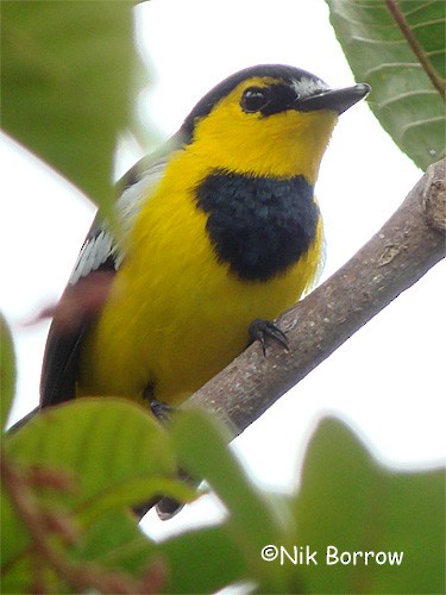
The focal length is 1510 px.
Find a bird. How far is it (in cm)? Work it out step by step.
Pixel: (199, 243)
Opposite edges: (44, 407), (320, 79)
Apparent size = sqrt((320 - 44)^2 + (407 - 79)^2) = 429 px
Real size ≈ 9.3 cm
Distance = focal length * real size / apparent size = 1510 * 9.3 / 429 = 32.7 cm
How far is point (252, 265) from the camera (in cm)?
31.8
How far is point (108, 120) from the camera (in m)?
0.158
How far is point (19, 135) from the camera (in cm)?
16.1
